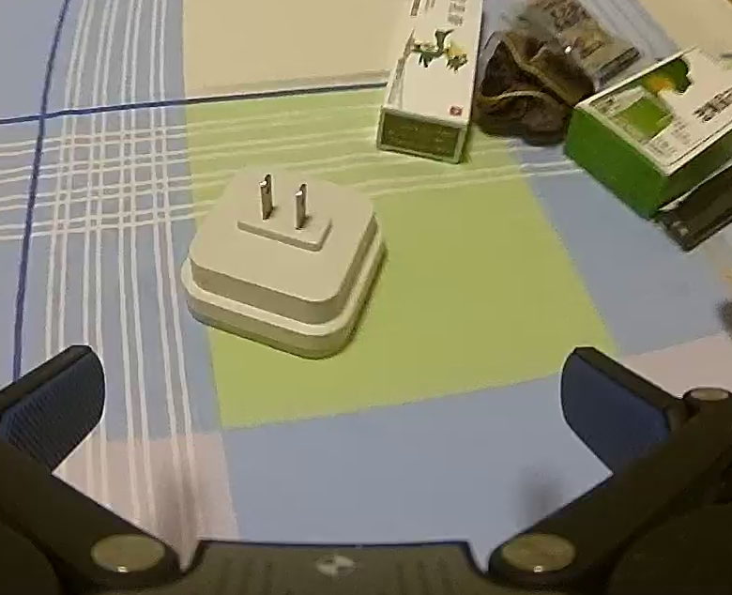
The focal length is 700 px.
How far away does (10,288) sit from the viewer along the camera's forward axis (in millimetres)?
252

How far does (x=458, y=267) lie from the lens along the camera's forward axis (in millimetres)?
276

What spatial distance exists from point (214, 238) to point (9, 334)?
0.290 ft

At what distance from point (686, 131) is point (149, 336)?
0.806ft

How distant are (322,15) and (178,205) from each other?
154mm

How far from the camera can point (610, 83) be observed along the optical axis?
13.24 inches

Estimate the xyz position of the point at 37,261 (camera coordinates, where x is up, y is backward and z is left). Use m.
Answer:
(0.011, -0.261, 0.132)

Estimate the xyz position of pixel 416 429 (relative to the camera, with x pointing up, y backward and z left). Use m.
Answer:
(-0.045, -0.235, -0.017)

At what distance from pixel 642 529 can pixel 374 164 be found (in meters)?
0.25

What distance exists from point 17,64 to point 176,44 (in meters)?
0.09

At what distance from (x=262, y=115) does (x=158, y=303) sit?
0.367 feet

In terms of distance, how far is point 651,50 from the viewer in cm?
37.6

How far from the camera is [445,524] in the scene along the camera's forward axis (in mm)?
215

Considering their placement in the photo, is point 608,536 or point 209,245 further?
point 209,245

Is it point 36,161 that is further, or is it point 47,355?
point 36,161

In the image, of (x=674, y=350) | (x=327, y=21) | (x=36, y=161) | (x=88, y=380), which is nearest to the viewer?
(x=88, y=380)

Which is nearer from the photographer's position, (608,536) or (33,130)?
(608,536)

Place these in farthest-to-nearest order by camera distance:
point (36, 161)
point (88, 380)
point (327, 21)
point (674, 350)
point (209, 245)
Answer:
1. point (327, 21)
2. point (36, 161)
3. point (674, 350)
4. point (209, 245)
5. point (88, 380)

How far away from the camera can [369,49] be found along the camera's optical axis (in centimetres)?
35.4

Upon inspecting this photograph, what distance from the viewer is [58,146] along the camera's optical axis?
11.71 inches

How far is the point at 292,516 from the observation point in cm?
21.4

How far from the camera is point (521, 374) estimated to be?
25.0 centimetres

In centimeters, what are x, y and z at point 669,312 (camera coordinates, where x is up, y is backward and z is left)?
(-0.9, -27.0, -12.4)
